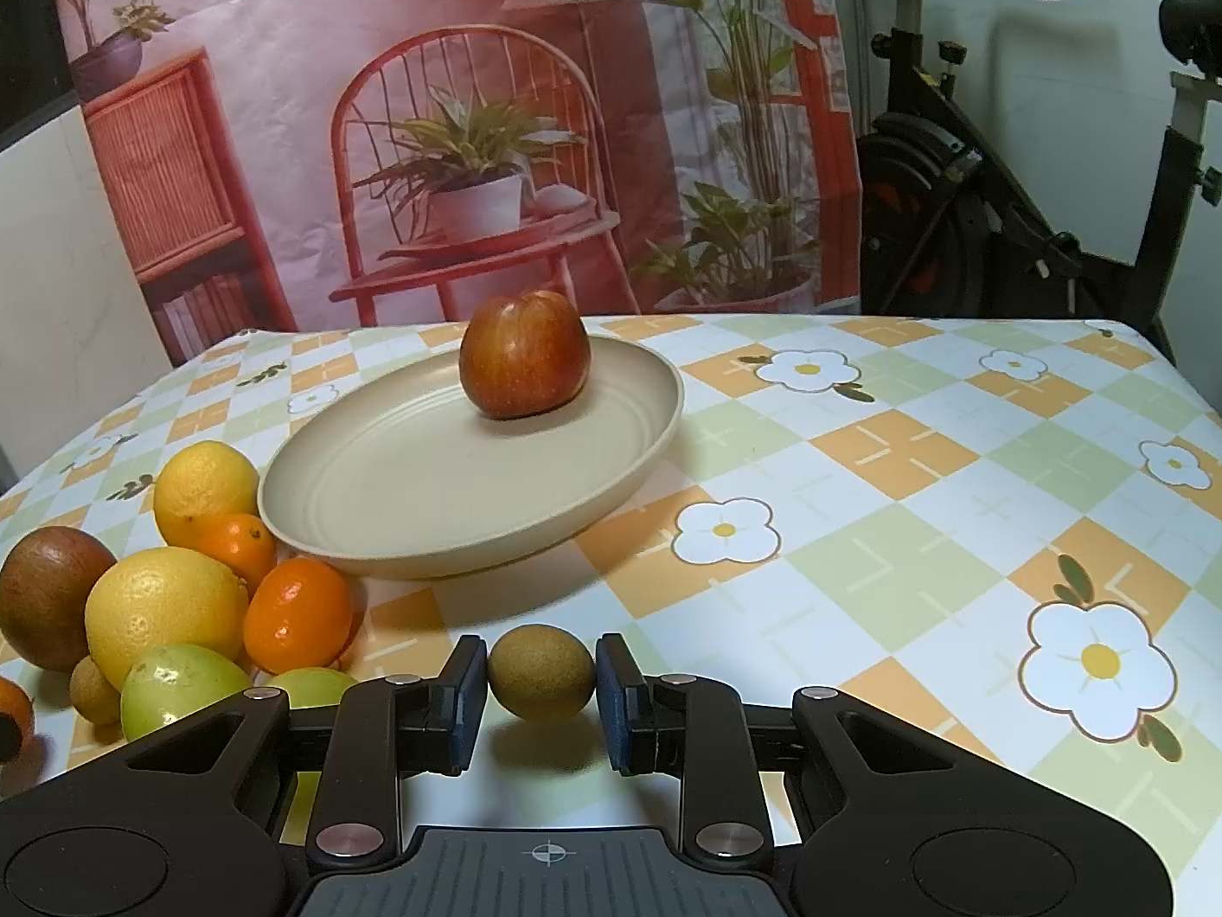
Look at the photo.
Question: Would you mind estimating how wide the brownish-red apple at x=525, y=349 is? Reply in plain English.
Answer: My estimate is 6.4 cm.

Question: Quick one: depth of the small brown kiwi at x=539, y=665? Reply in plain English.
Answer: 13.1 cm.

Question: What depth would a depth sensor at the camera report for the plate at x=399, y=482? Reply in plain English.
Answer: The camera is 30.0 cm from the plate at x=399, y=482.

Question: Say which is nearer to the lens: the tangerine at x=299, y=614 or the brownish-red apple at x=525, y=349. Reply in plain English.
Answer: the tangerine

